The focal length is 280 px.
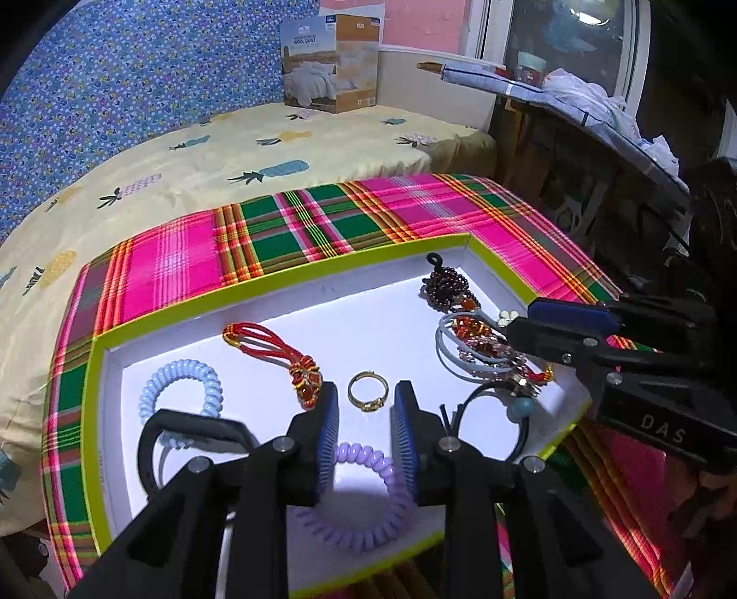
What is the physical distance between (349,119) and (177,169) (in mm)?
700

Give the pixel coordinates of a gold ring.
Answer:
(367, 390)

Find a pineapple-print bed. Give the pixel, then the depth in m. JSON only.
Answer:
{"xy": [194, 152], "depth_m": 0.647}

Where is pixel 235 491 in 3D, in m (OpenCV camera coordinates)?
(-0.037, 0.051, 0.064)

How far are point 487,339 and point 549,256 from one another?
17.9cm

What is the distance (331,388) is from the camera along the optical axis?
115 millimetres

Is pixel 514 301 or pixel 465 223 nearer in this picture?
pixel 514 301

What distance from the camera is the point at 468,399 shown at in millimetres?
141

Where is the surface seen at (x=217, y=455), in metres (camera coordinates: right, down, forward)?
(-0.073, 0.069, 0.115)

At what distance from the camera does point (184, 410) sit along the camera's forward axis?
12.7 centimetres

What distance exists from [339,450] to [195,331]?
110mm

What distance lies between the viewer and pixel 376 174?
544 mm

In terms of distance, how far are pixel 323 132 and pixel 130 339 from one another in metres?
0.864

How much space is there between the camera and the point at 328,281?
0.177 m

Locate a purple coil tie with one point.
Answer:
(364, 502)

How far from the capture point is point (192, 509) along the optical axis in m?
0.047

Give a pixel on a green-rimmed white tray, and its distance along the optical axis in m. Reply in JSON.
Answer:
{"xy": [286, 272], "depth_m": 0.159}

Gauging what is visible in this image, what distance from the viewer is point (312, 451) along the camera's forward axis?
0.078 m

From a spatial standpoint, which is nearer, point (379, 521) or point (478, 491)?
point (478, 491)

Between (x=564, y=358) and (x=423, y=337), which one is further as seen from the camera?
(x=423, y=337)

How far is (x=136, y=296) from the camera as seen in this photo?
0.176m
